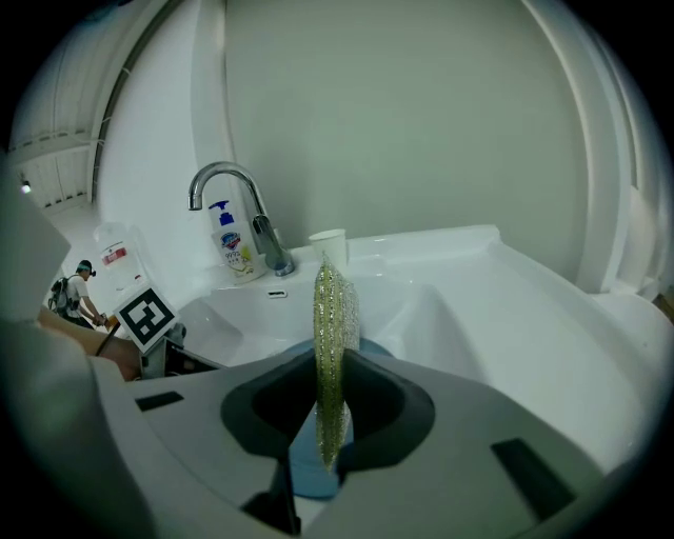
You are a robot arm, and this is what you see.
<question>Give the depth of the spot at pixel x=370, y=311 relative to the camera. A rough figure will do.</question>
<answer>11 inches</answer>
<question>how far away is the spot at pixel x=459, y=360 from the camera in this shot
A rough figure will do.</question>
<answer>5 inches</answer>
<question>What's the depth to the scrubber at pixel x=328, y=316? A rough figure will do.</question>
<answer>4 inches</answer>
